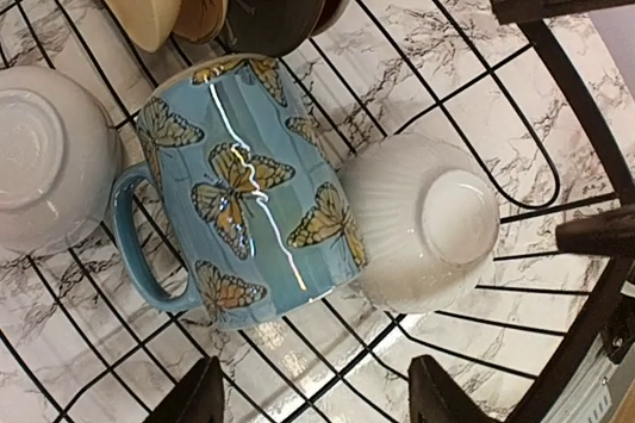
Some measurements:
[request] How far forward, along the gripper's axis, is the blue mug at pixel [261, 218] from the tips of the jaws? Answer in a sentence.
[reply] Along the tool axis, the blue mug sits beyond the tool tip by 74 mm.
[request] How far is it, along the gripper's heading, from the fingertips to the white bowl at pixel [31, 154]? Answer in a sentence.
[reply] The forward offset of the white bowl at pixel [31, 154] from the gripper's fingertips along the approach axis is 88 mm.
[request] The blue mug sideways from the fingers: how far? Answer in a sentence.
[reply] Measured left/right from the fingertips, the blue mug sits 22 mm left.
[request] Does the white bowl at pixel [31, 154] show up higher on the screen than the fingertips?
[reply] Yes.
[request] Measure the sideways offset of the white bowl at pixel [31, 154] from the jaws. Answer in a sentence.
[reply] The lateral move that lines the hand up with the white bowl at pixel [31, 154] is 138 mm left.
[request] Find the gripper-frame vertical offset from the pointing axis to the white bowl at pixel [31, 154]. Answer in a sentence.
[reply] In the end effector frame, the vertical misalignment between the approach axis and the white bowl at pixel [31, 154] is 26 mm up.
